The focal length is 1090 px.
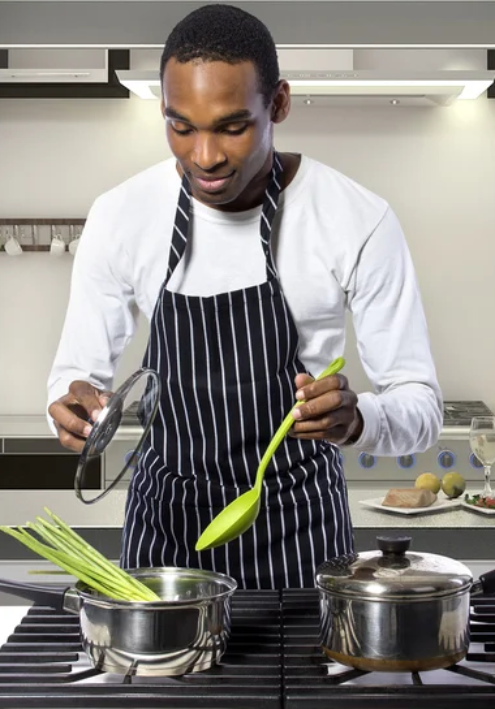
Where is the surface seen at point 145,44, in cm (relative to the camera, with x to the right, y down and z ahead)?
(-25, -76, 268)

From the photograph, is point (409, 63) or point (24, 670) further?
point (409, 63)

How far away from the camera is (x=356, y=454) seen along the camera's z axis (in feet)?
12.8

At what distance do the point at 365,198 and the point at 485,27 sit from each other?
3.29ft

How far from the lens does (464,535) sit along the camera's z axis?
7.79 ft

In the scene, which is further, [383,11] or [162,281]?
[383,11]

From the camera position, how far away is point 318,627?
4.30ft

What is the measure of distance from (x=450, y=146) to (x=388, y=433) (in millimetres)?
3071

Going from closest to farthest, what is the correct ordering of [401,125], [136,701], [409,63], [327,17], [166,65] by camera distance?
[136,701], [166,65], [327,17], [409,63], [401,125]

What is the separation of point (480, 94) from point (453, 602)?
348cm

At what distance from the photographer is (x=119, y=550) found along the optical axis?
2.40 metres

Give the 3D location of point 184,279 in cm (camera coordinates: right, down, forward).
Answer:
(-11, -13, 186)

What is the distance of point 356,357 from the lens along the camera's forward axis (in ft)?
15.0

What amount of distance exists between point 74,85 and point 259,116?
9.41 ft

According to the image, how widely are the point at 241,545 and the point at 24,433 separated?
2.41m

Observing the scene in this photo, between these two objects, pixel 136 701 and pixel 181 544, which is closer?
pixel 136 701

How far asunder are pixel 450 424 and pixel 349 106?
1.46 m

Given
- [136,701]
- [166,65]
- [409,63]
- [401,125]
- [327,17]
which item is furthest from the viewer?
[401,125]

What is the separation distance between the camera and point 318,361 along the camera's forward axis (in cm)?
187

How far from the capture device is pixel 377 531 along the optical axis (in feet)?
7.79

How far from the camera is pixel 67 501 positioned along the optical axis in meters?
2.67

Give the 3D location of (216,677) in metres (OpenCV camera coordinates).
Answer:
(-0.03, 0.34, 1.15)

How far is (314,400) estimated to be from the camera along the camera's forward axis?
1399mm
